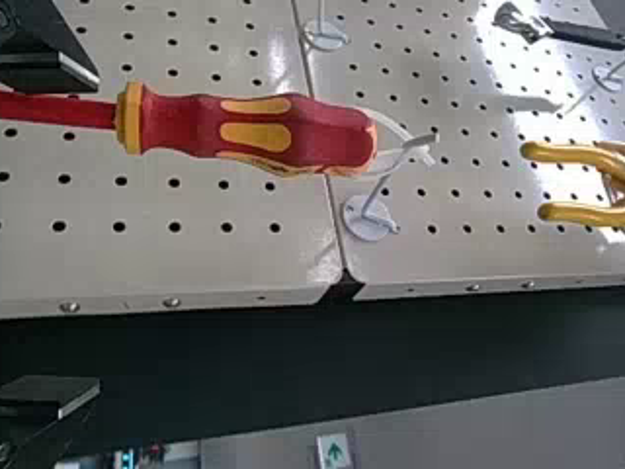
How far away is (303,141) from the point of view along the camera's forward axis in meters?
0.159

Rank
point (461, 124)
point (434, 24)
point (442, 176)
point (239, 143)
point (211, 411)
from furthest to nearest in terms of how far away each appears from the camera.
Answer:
point (434, 24)
point (461, 124)
point (442, 176)
point (211, 411)
point (239, 143)

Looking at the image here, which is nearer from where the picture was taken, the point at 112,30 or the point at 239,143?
the point at 239,143

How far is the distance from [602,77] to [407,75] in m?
0.251

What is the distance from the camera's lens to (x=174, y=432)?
0.229 metres

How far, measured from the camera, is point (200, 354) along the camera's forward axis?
24.8cm

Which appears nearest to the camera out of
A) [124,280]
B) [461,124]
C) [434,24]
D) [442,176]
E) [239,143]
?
[239,143]

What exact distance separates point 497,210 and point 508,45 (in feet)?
0.687

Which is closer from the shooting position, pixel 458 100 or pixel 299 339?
pixel 299 339

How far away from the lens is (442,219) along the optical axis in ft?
0.986

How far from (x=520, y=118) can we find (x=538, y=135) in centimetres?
2.2

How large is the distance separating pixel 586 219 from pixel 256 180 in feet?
0.649

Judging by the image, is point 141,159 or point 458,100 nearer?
point 141,159

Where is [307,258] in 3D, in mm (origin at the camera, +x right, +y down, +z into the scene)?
(-3, 15, 253)

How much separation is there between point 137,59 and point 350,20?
0.189 metres

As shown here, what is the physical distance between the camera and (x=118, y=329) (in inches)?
9.43

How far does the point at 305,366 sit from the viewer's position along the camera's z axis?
26.5 centimetres

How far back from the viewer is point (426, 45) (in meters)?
0.386

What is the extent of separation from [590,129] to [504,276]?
21.2 centimetres

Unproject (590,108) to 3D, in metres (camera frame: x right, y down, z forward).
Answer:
(0.273, -0.124, 0.423)

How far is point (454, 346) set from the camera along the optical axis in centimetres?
30.0

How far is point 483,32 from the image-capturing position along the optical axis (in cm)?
42.4

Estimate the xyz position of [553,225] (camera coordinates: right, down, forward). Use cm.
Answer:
(18.6, -0.7, 33.2)
